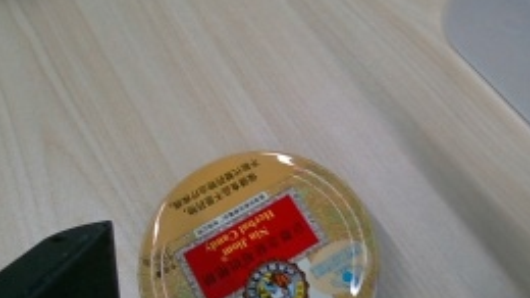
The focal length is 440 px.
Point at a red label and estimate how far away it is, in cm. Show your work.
Pixel: (274, 235)
Edge pixels: (196, 280), (303, 216)
Size in pixels = √((303 − 196)² + (280 − 216)²) = 125 px
Physical size ≈ 3.6 cm
Depth = focal length × physical size / size in pixels = 440 × 3.6 / 125 = 12.7 cm
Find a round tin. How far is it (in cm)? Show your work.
Pixel: (259, 264)
Edge pixels: (139, 270), (376, 270)
Size in pixels = 376 − 139 = 237 px
Physical size ≈ 6.9 cm
Depth = focal length × physical size / size in pixels = 440 × 6.9 / 237 = 12.8 cm
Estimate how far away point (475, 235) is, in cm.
15.1
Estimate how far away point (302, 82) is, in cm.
18.0
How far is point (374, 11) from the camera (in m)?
0.193
